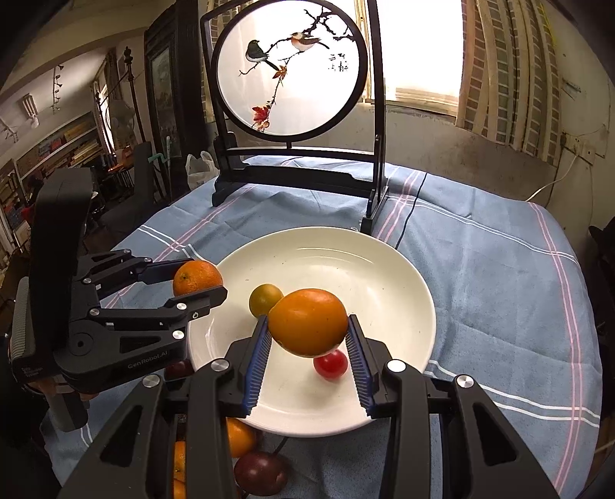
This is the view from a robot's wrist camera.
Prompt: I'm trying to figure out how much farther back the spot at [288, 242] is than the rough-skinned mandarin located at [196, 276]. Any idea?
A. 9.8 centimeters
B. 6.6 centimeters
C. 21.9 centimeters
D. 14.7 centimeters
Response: D. 14.7 centimeters

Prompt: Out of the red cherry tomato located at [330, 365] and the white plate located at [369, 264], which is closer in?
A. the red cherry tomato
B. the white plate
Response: A. the red cherry tomato

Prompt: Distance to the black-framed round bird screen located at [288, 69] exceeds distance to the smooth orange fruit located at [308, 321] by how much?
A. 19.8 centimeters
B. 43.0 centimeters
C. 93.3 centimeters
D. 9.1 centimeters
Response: A. 19.8 centimeters

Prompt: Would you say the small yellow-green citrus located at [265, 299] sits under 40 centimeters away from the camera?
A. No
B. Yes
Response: B. Yes

